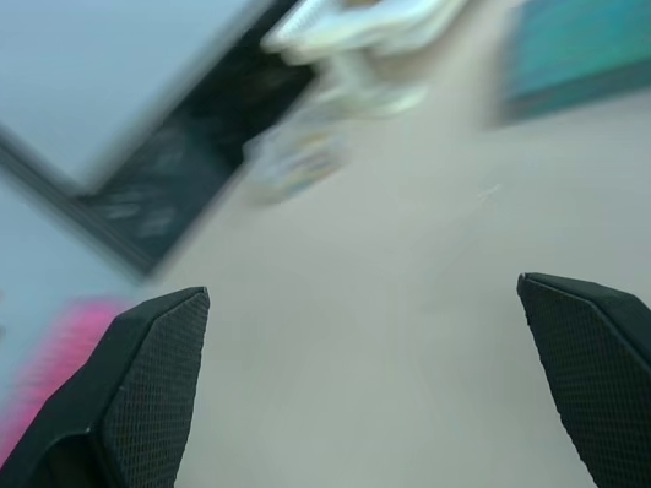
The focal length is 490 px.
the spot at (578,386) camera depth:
83 mm
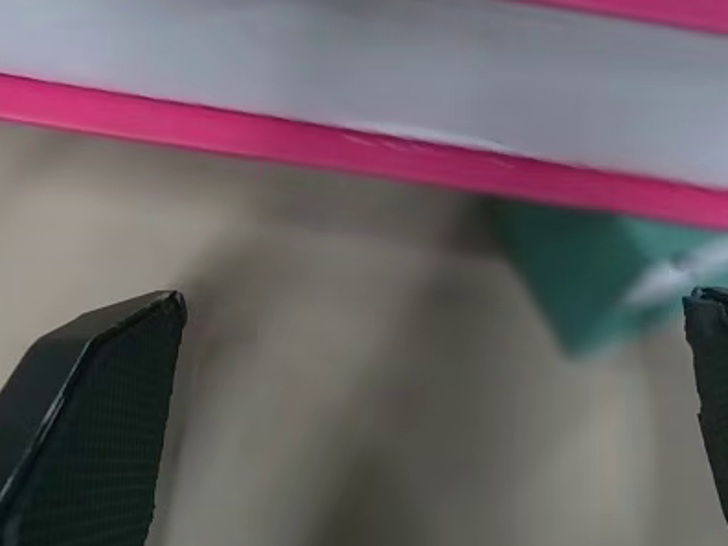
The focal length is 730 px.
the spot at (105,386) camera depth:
74 mm
